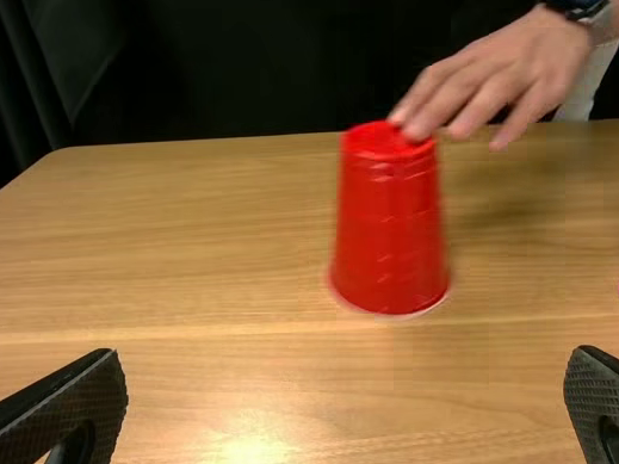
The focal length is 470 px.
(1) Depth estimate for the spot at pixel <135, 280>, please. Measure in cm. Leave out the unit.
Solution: 38.7
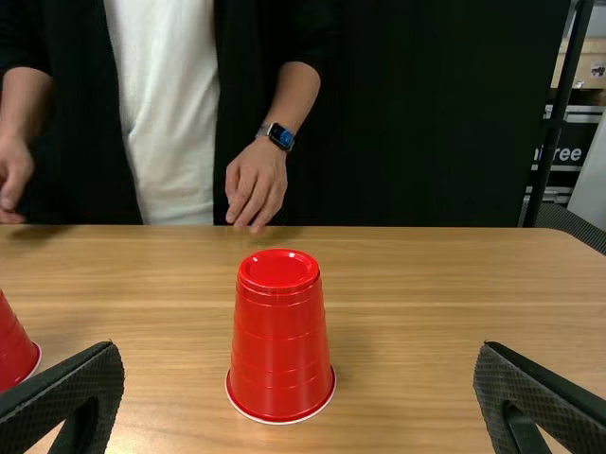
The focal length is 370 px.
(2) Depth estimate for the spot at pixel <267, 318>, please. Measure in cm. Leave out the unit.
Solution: 26.8
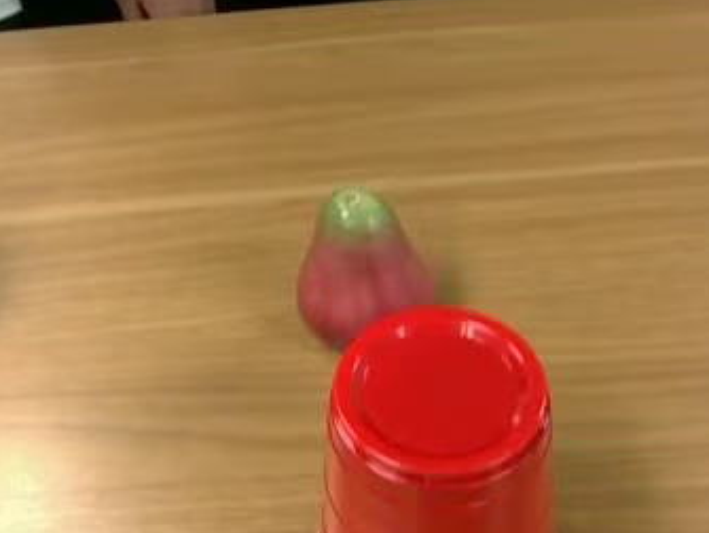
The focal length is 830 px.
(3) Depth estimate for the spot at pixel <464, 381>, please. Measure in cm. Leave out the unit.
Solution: 23.6
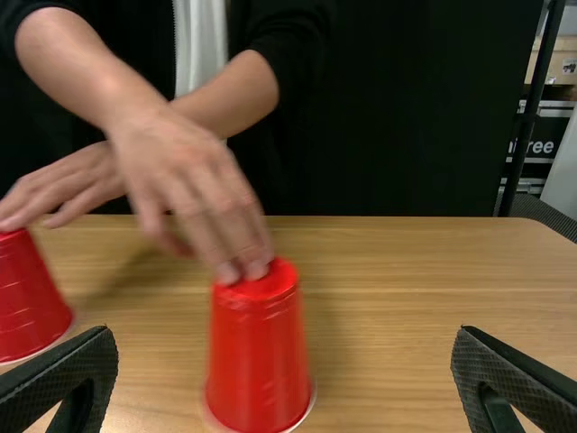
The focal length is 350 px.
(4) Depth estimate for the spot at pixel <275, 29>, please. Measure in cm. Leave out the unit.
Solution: 47.9
